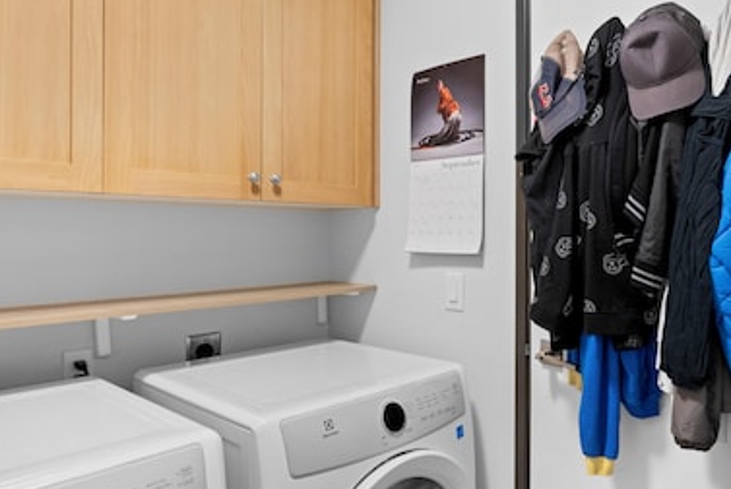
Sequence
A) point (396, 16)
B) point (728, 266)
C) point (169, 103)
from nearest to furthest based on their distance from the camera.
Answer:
point (728, 266) → point (169, 103) → point (396, 16)

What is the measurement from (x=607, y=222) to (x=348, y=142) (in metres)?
0.99

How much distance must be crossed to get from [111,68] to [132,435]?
87 cm

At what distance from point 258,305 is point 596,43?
1.40 metres

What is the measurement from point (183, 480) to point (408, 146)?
123 centimetres

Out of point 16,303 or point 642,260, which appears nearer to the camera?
point 642,260

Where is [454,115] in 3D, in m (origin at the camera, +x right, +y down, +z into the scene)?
(0.29, -0.40, 1.77)

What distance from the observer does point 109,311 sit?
5.23 ft

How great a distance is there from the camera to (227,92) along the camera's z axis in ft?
5.58

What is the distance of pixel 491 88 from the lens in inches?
66.0

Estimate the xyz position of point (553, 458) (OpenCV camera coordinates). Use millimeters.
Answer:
(524, 592, 1544)

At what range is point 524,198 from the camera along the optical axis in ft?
5.05

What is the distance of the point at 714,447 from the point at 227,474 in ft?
3.49

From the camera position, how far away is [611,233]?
1.26 metres

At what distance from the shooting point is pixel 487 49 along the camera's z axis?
1684mm

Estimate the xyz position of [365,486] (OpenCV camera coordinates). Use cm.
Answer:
(1, 54, 131)

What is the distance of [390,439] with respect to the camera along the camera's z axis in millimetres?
1391

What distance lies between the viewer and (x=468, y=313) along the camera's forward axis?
69.6 inches

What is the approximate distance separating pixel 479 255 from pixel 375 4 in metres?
0.99

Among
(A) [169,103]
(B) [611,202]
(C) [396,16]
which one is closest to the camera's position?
(B) [611,202]

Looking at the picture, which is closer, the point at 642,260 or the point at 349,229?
the point at 642,260

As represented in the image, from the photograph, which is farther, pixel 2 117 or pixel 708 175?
pixel 2 117

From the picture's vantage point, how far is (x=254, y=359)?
70.9 inches
